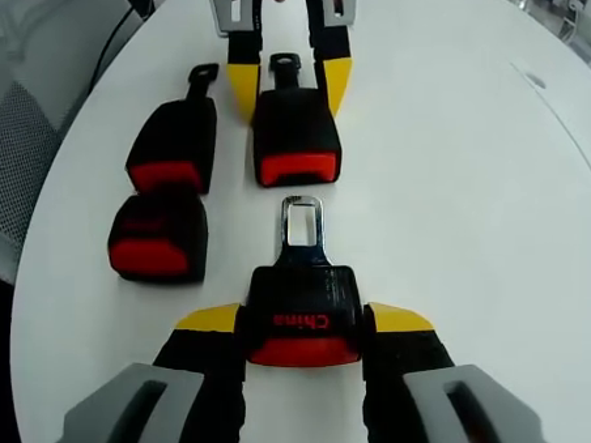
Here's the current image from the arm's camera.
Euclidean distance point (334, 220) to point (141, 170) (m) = 0.11
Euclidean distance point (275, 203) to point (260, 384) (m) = 0.10
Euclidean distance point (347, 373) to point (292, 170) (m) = 0.11
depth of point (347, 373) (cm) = 12
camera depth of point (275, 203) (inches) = 6
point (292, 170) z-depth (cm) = 16
